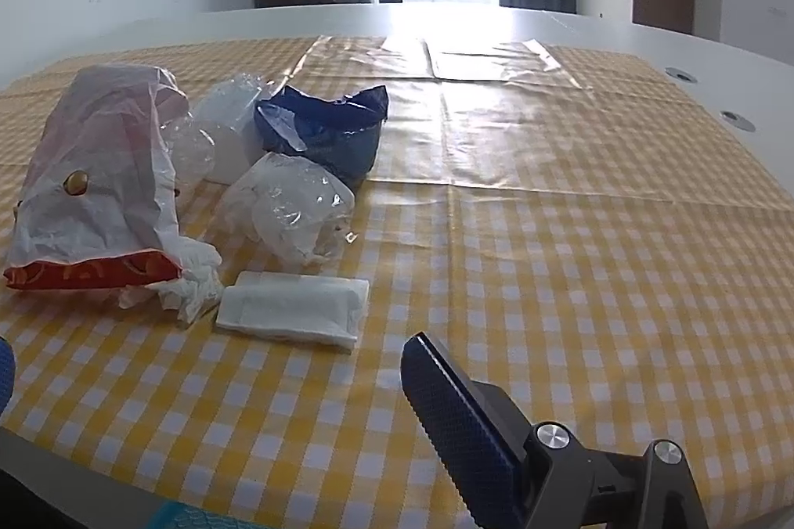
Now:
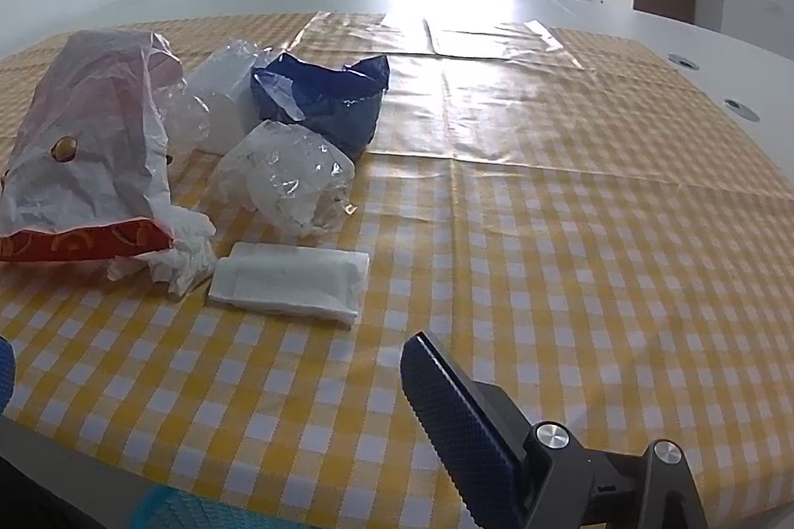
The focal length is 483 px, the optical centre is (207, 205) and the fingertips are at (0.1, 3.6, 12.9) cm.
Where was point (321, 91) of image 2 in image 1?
[322, 123]
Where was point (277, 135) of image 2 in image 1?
[280, 168]
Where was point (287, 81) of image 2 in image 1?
[289, 114]
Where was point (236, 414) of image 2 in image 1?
[242, 434]
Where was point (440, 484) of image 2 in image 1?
[435, 495]
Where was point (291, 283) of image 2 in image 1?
[295, 310]
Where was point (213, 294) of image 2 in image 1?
[220, 321]
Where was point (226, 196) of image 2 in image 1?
[232, 226]
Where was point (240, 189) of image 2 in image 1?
[244, 221]
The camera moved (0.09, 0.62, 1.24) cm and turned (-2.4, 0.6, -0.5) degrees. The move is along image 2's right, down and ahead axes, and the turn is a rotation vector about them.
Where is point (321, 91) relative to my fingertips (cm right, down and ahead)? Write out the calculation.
Same point in image 1: (322, 123)
Lens distortion: too large to triangulate
Depth ≈ 29.7 cm
Right of the camera ≈ 7.3 cm
Down from the camera ≈ -7.3 cm
From the fingertips = (right, down, depth) - fingertips = (7.3, -7.3, 29.7) - (0.1, 3.6, 12.9) = (7.2, -10.9, 16.8) cm
Between the fingers? no
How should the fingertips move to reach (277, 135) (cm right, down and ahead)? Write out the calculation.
Same point in image 1: (280, 168)
Lens distortion: too large to triangulate
Depth ≈ 27.8 cm
Right of the camera = (x - centre x) * depth / focal length = (277 - 207) * 27.8 / 483 = 4.0 cm
Down from the camera = (y - centre y) * depth / focal length = (135 - 205) * 27.8 / 483 = -4.0 cm
From the fingertips = (right, down, depth) - fingertips = (4.0, -4.0, 27.8) - (0.1, 3.6, 12.9) = (3.9, -7.6, 14.9) cm
Between the fingers? no
